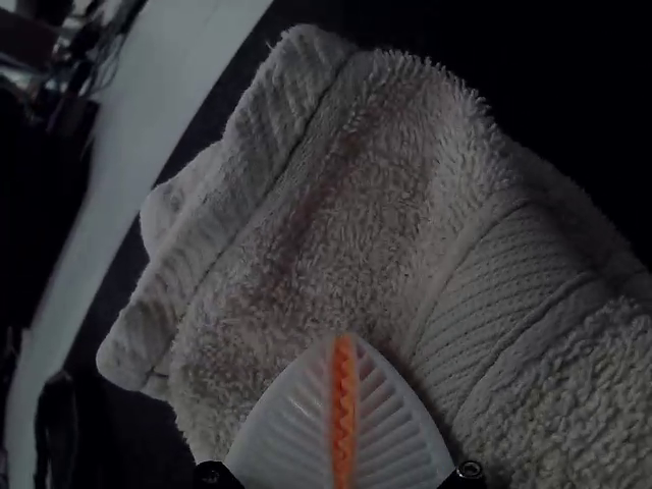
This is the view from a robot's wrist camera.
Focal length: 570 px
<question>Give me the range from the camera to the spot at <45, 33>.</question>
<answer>~1327 mm</answer>
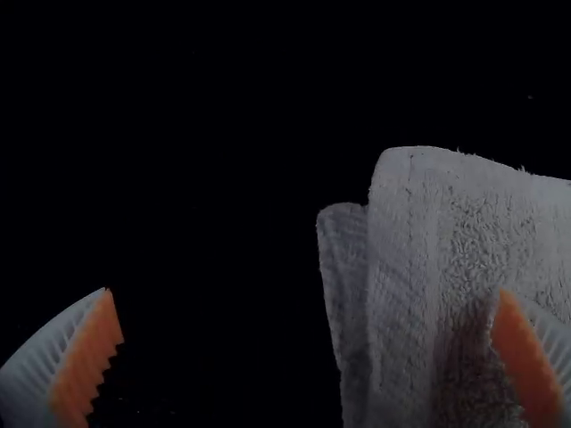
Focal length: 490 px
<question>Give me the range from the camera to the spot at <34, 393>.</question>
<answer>~80 mm</answer>
